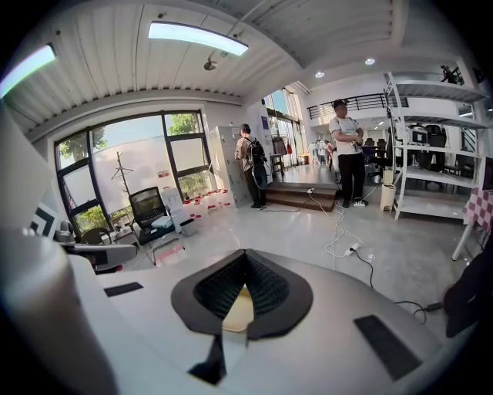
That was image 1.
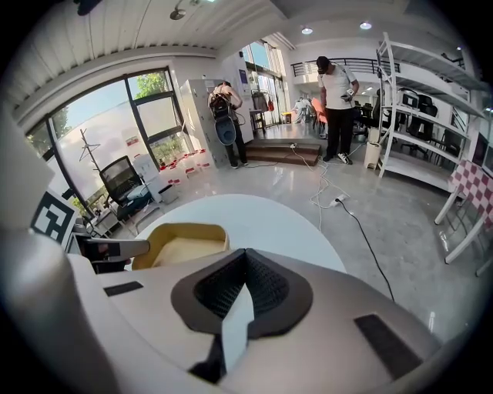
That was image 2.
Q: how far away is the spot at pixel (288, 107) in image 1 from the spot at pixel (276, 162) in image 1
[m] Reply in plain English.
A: Roughly 3.37 meters.
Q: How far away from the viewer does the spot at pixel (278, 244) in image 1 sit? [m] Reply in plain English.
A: 1.30 meters.
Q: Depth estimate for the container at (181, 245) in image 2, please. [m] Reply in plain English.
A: Somewhere near 0.20 meters.
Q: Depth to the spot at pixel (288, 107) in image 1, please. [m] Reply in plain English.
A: I'd estimate 4.78 meters.
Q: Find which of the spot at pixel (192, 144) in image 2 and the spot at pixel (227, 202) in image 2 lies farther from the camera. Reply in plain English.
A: Farther: the spot at pixel (192, 144) in image 2
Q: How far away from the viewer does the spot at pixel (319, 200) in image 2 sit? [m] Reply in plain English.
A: The depth is 1.10 meters.
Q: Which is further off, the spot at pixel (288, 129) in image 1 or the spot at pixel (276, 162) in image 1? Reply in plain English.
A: The spot at pixel (288, 129) in image 1, it's more distant.
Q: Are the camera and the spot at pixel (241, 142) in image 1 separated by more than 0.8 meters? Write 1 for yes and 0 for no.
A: 1
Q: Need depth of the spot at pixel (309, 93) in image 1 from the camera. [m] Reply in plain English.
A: About 4.33 meters.
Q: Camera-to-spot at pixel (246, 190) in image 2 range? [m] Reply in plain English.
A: 1.54 meters or so.
